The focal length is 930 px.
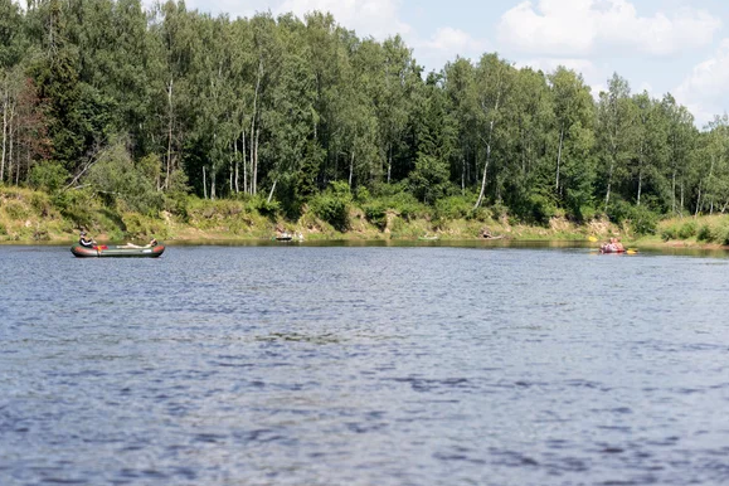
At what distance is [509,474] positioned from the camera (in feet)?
56.4

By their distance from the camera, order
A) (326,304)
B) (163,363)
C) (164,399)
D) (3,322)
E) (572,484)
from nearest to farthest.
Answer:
(572,484) < (164,399) < (163,363) < (3,322) < (326,304)

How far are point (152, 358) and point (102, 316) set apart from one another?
1092 centimetres

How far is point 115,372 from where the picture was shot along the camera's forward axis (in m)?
26.4

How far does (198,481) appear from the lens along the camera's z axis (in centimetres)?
1658

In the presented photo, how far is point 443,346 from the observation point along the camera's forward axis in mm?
31434

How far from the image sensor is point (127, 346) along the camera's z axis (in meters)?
30.8

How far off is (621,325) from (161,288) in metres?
25.7

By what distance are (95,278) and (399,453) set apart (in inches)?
1701

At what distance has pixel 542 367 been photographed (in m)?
27.7

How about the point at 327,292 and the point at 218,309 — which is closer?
the point at 218,309

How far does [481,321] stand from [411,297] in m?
10.1

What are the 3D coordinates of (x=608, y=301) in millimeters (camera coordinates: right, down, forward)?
(12339, 2959, 47129)

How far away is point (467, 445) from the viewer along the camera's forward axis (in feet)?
62.5

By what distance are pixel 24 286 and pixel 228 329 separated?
1998 cm

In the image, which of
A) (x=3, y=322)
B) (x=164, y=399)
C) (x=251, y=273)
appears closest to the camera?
(x=164, y=399)

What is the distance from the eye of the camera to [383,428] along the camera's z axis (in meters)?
20.3

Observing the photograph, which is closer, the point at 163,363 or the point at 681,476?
the point at 681,476

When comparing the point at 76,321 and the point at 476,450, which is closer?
the point at 476,450

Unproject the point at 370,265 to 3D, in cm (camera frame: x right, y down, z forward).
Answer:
(50, 173, 7332)

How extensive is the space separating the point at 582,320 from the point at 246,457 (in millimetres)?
23926

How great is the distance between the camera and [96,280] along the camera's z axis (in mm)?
56990

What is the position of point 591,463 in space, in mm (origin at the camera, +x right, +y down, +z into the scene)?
(4316, 4209, 17780)
